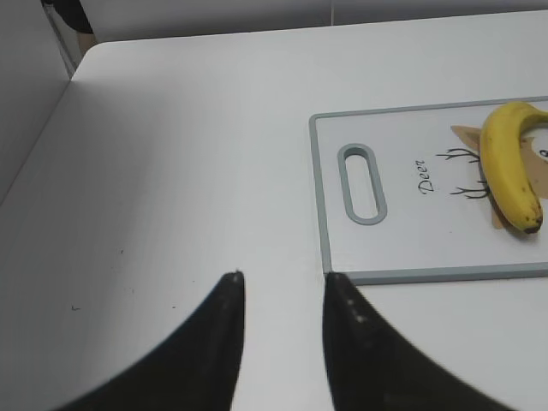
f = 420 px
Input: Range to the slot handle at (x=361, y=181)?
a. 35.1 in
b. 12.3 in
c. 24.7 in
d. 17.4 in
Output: d.
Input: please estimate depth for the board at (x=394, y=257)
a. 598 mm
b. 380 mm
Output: b.
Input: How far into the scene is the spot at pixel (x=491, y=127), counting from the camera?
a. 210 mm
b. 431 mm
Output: b.
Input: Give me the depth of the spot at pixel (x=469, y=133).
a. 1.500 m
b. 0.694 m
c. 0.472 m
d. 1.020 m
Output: c.
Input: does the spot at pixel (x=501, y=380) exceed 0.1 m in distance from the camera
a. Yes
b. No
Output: a.
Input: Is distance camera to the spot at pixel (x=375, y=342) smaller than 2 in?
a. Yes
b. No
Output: b.
